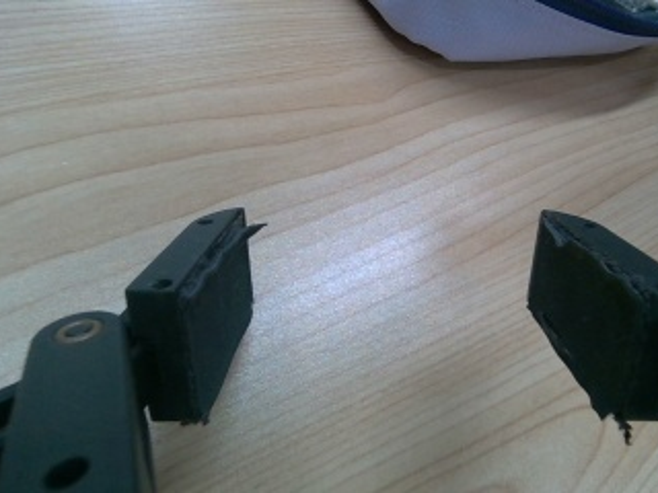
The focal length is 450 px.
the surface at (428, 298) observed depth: 12.4 cm.
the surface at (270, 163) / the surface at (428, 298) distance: 6.1 cm.
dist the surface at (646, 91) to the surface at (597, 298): 21.3 cm.
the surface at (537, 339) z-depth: 12.5 cm.
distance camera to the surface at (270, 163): 13.4 cm.
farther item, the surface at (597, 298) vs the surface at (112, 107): The surface at (112, 107).
